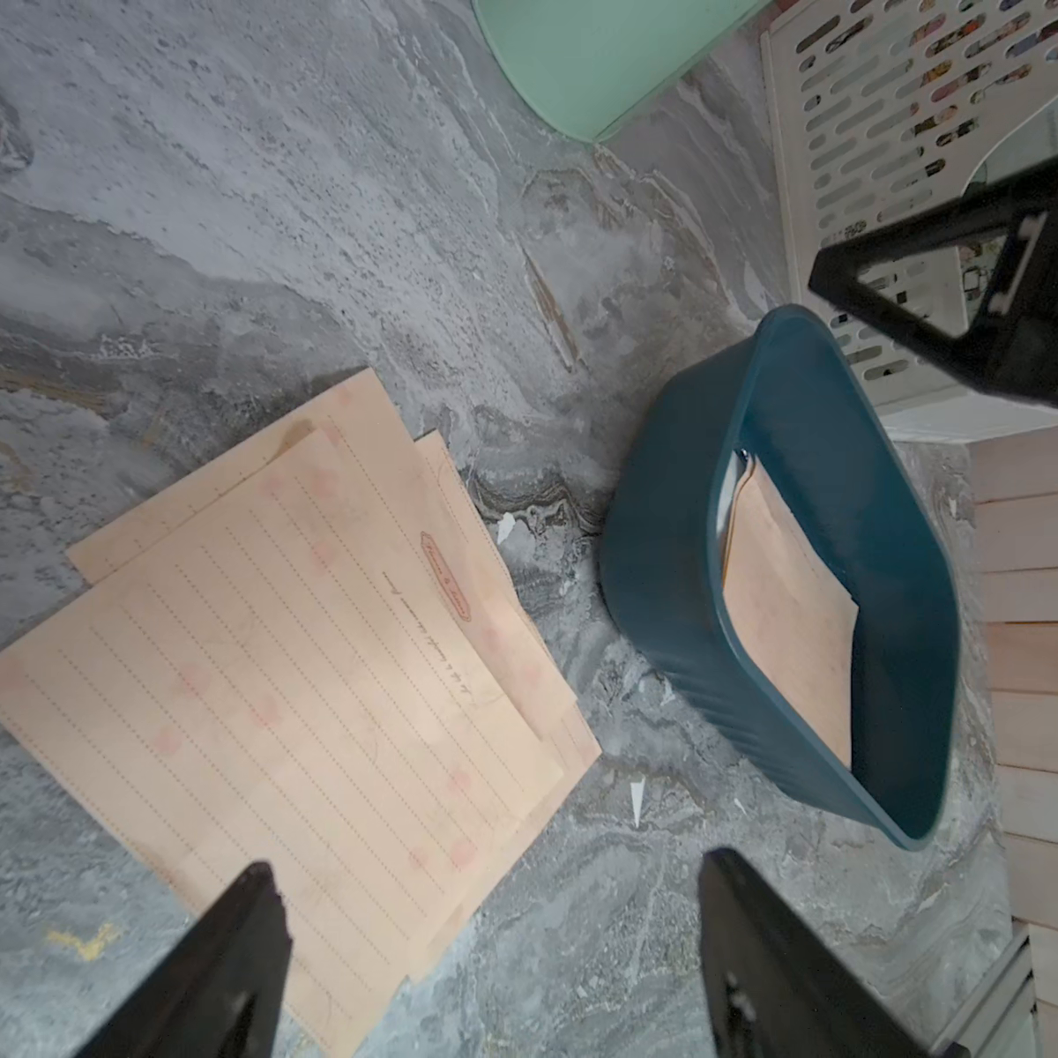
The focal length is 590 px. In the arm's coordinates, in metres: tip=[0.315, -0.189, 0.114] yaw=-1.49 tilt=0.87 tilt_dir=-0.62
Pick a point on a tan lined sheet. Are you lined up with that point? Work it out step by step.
Tan lined sheet: at (257, 699)
Where the gripper would land if lowered straight down: (287, 770)
Error right in the image ≈ -0.009 m
Error up in the image ≈ 0.020 m
Image right, in the arm's axes = (cos(yaw), sin(yaw)) = (cos(-1.49), sin(-1.49)) = (0.081, -0.997)
Image up, in the arm's axes = (-sin(yaw), cos(yaw)) = (0.997, 0.081)
Move = error right · image right + error up · image up = -0.009 · (0.081, -0.997) + 0.020 · (0.997, 0.081) = (0.019, 0.011) m
New position = tip + move = (0.315, -0.189) + (0.019, 0.011) = (0.334, -0.178) m
Distance to move = √(0.019² + 0.011²) = 0.022 m
Lined up (within 0.02 m)? 0.022 ≥ 0.02, so no
